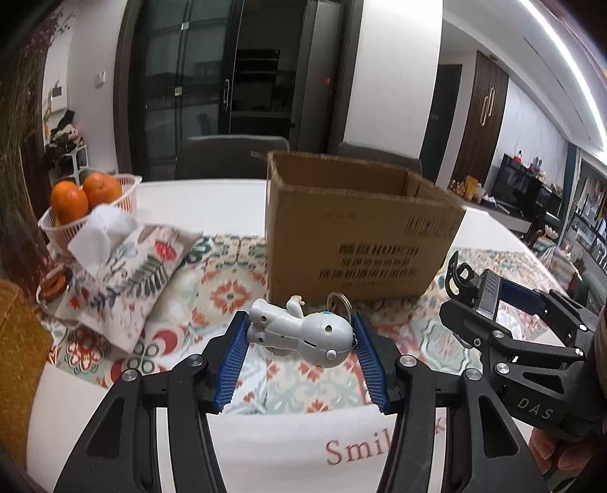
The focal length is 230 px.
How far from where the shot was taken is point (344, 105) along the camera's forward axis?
116.9cm

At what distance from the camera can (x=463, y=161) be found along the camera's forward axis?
2.130m

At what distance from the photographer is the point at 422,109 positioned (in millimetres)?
1178

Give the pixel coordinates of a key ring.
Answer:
(338, 302)

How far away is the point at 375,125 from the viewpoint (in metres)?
1.252

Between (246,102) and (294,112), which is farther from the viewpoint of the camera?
(246,102)

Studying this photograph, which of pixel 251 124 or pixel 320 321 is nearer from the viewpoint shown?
pixel 320 321

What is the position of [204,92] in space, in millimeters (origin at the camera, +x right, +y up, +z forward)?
(-602, 1034, 1098)

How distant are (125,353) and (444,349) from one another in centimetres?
38.5

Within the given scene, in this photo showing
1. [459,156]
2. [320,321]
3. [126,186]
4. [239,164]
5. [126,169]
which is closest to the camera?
[320,321]

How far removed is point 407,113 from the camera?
3.935 ft

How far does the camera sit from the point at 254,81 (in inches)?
99.88

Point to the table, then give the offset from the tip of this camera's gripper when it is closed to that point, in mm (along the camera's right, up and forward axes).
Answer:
(212, 197), offset (-210, 179, 382)

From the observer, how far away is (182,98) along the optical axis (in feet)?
3.586

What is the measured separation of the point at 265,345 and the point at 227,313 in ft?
0.564

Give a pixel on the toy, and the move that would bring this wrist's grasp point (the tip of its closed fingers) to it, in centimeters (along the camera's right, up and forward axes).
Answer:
[299, 333], offset (0.0, 0.2, -3.2)

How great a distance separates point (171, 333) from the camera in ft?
0.737

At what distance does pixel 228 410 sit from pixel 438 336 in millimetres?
266

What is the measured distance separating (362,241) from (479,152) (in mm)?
3093

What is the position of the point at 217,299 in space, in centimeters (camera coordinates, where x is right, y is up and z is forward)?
(-10.4, -5.2, 27.5)
